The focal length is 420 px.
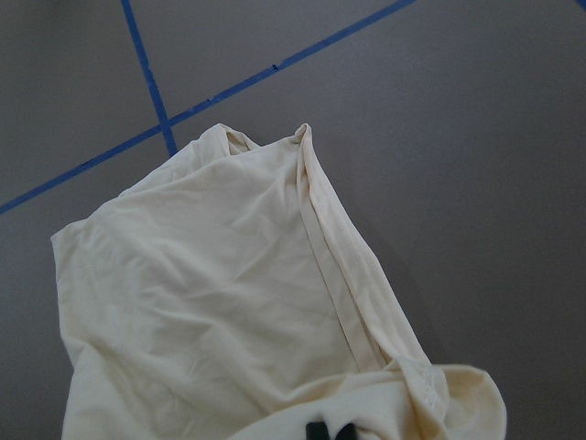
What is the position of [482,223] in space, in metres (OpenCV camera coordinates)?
(0.144, 0.003, 0.323)

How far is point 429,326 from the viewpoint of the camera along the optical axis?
0.999 ft

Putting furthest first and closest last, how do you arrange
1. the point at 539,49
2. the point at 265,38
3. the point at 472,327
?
the point at 265,38 > the point at 539,49 > the point at 472,327

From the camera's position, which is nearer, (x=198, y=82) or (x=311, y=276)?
(x=311, y=276)

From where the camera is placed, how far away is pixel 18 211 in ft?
1.467

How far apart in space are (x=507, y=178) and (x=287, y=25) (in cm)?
26.8

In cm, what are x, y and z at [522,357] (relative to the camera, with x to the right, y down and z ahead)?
(15.4, 9.4, 28.4)

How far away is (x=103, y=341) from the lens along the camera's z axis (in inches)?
13.81

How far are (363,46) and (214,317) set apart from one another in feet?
0.942

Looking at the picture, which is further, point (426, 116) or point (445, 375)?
point (426, 116)

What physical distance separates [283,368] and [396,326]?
89 mm

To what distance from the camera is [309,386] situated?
30.6cm

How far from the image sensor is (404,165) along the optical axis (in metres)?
0.356

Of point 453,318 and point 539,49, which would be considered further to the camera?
point 539,49

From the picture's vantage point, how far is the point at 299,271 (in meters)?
0.343

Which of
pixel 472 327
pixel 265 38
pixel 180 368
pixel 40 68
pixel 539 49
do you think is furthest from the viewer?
pixel 40 68

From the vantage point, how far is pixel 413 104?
37.4 centimetres

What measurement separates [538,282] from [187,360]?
26.6cm

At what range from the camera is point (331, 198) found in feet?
1.182

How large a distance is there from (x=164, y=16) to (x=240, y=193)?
270mm

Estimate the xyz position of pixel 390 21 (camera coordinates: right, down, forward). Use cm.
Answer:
(9.4, -19.2, 41.2)

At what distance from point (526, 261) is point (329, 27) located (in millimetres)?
288

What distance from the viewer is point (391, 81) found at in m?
0.388
